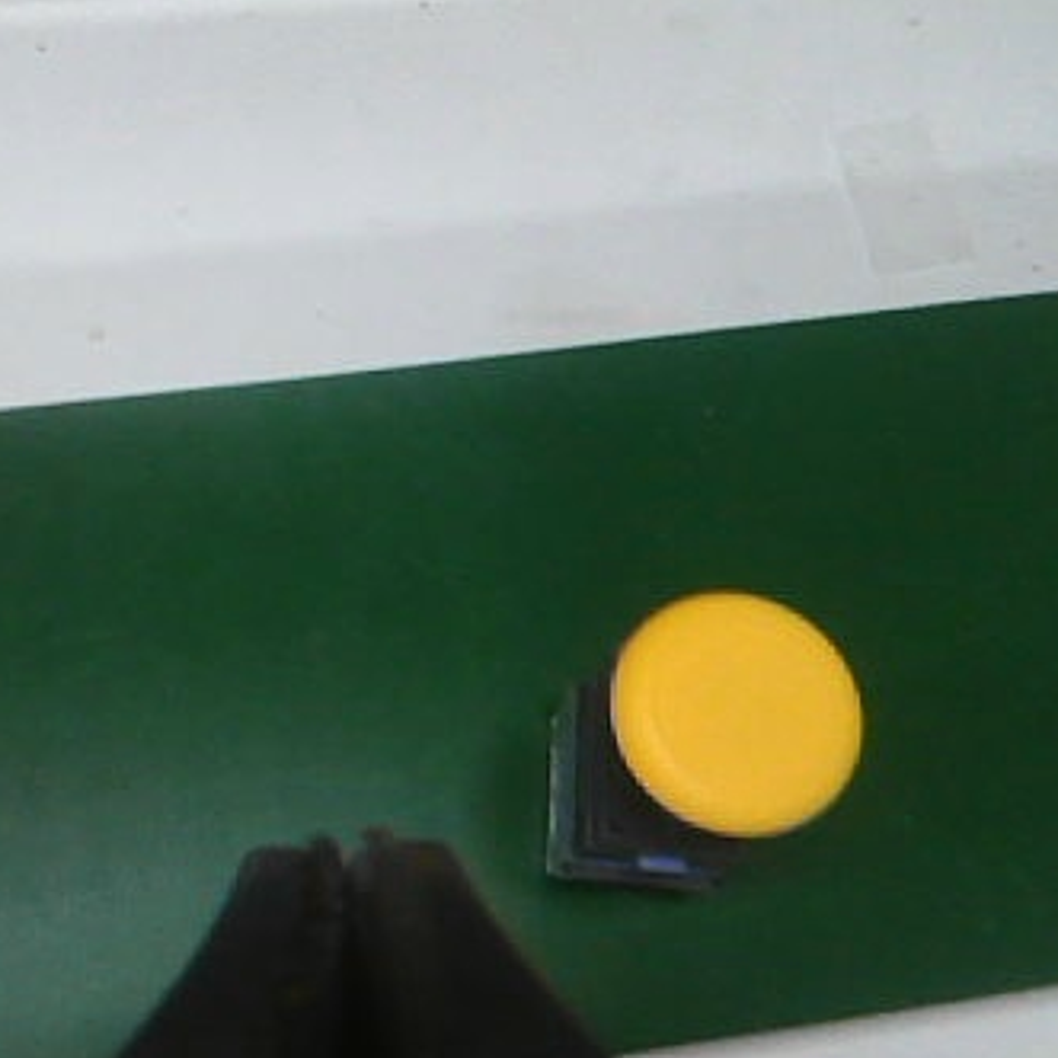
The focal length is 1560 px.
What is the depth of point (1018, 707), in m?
0.317
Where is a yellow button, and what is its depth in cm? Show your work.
Position in the image: (736, 701)
Edge pixels: (645, 623), (826, 804)
Apparent size = sqrt((826 - 645)^2 + (804 - 623)^2) = 256 px
Physical size ≈ 3.9 cm
Depth = focal length * physical size / apparent size = 1560 * 3.9 / 256 = 23.8 cm
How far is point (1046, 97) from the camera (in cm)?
44.9
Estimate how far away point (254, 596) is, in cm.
31.3
